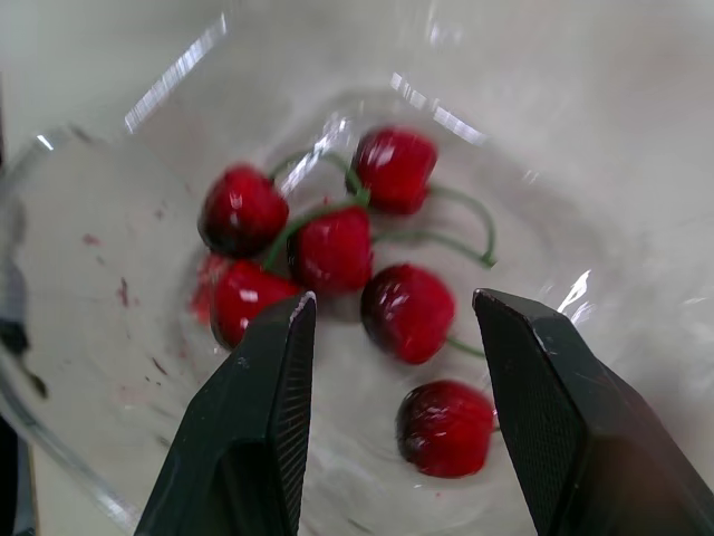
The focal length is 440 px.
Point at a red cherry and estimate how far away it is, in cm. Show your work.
Position in the image: (444, 418)
Opposite edges: (445, 380), (445, 477)
Apparent size = 477 - 380 = 97 px
Actual size ≈ 3.0 cm
Distance = focal length * actual size / apparent size = 440 * 3.0 / 97 = 13.6 cm
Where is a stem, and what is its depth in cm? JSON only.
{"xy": [484, 259], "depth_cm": 15.1}
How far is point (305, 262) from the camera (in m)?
0.135
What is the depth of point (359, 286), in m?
0.142
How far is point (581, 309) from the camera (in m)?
0.149
